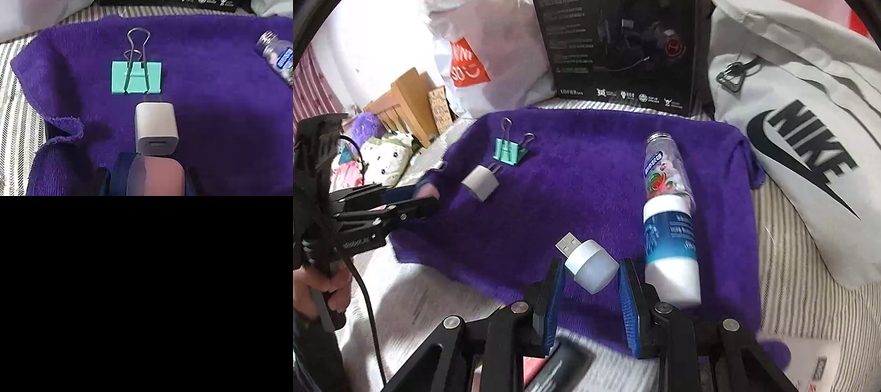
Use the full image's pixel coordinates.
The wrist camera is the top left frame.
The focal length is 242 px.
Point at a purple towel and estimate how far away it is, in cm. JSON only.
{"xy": [228, 122], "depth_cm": 20.0}
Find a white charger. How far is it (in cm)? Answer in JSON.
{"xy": [155, 132], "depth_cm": 15.6}
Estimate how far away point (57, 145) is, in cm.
13.0
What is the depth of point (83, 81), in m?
0.202
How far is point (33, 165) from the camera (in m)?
0.119
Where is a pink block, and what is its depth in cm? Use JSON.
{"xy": [159, 190], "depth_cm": 10.7}
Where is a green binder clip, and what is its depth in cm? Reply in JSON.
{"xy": [136, 76], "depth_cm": 19.9}
